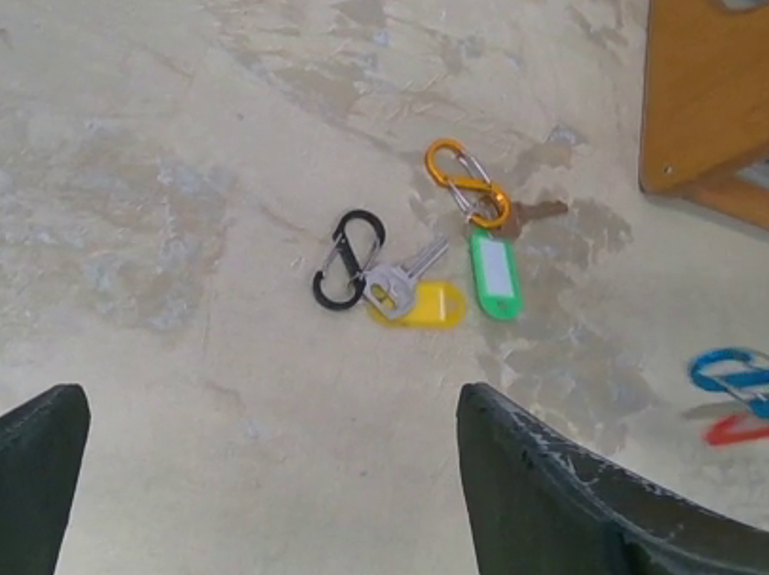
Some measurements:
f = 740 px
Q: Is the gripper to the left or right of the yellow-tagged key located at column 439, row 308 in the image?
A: Left
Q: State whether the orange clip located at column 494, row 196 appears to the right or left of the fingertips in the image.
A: Right
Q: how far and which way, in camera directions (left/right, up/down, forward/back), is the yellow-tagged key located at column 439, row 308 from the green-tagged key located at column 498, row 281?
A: 3 cm to the left, 1 cm down, 1 cm back
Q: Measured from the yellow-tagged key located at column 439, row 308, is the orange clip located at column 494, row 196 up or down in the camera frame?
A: Up
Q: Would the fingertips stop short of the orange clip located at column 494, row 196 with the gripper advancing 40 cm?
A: No
